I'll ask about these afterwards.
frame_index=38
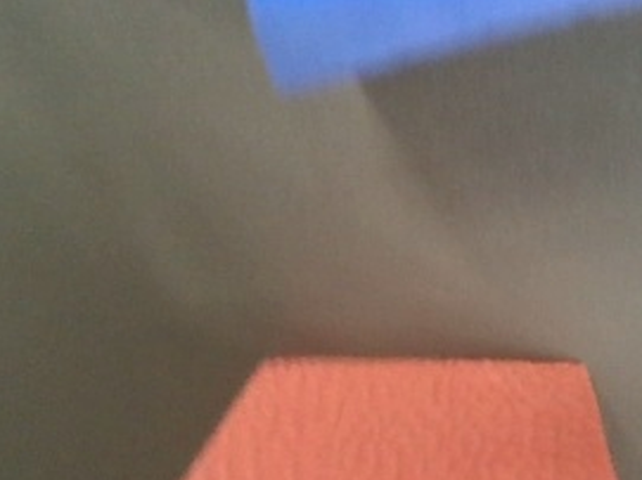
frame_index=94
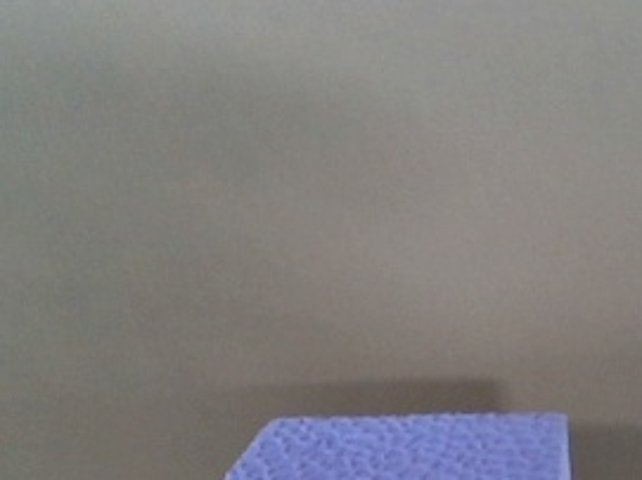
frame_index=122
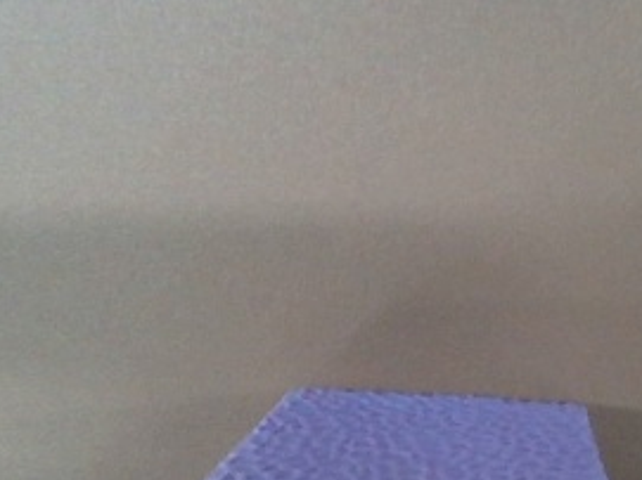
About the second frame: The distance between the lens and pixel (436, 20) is 180 millimeters.
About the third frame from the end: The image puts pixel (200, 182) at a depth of 162 millimeters.
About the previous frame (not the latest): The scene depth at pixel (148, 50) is 194 millimeters.
